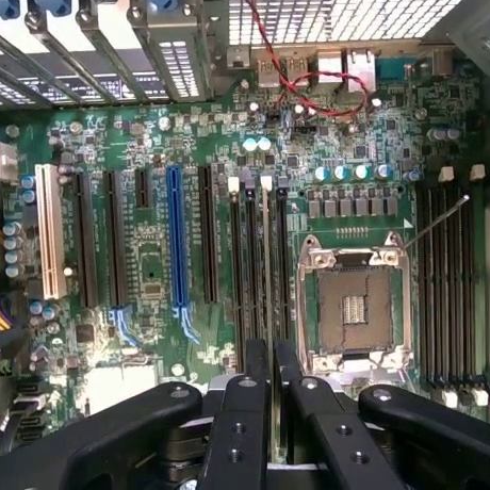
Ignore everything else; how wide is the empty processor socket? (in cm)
5.0 centimetres.
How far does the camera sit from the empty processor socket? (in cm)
28.4 centimetres.
